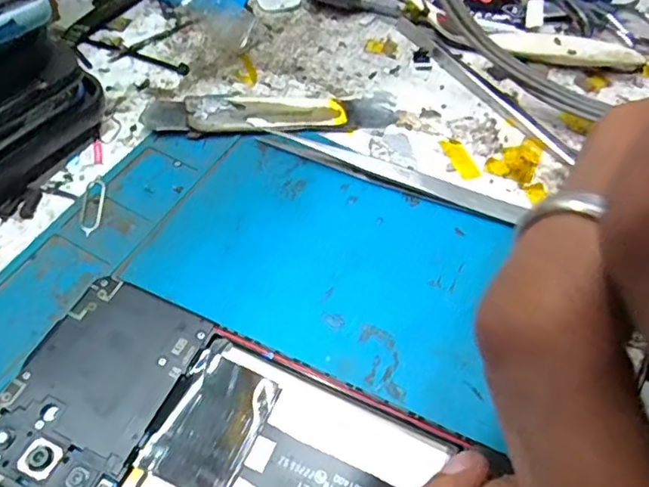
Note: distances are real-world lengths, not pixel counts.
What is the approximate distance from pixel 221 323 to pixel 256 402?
3.4cm

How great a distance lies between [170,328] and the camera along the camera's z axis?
0.189 m

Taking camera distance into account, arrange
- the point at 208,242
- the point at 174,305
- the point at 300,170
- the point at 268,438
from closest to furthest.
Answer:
1. the point at 268,438
2. the point at 174,305
3. the point at 208,242
4. the point at 300,170

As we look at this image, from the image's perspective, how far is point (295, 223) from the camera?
9.02 inches

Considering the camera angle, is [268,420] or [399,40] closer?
[268,420]

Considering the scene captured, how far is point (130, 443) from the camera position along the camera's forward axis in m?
0.167

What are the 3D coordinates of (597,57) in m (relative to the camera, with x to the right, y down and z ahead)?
(0.140, -0.096, 0.289)

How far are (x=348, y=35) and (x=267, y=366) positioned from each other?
201mm

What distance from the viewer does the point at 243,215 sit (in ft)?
0.756

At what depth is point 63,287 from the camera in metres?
0.204

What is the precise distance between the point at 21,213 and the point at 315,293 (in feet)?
0.394

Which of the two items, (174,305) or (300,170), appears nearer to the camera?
(174,305)

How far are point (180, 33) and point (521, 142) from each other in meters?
0.183

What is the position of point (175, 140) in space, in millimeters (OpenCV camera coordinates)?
(-65, -45, 248)

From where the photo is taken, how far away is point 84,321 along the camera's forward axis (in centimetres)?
18.8

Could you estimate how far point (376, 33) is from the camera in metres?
0.311

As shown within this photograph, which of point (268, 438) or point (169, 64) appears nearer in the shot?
point (268, 438)

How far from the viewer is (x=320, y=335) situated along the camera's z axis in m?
0.200

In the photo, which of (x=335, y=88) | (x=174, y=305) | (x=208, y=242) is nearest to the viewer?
(x=174, y=305)

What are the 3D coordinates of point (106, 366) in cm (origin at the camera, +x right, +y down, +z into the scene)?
(-7.0, 3.9, 17.9)

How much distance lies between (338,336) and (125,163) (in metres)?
0.118

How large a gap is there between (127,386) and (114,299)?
0.032m

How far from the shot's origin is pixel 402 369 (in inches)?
7.64
